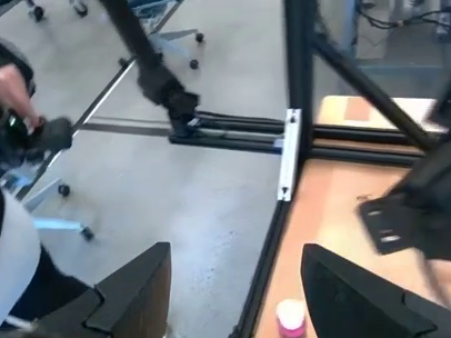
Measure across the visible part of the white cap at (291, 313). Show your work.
True size ≈ 3.2 cm
Opposite edges: (291, 299), (291, 329)
Apparent size = 329 − 299 = 30 px
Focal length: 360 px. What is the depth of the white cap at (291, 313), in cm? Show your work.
Distance from the camera = focal length × true size ÷ apparent size = 360 × 3.2 ÷ 30 = 38.4 cm
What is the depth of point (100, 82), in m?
2.76
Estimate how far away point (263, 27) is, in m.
2.76
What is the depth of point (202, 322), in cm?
137.7
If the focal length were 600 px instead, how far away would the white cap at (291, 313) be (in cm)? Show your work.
Distance from the camera = focal length × true size ÷ apparent size = 600 × 3.2 ÷ 30 = 64.0 cm
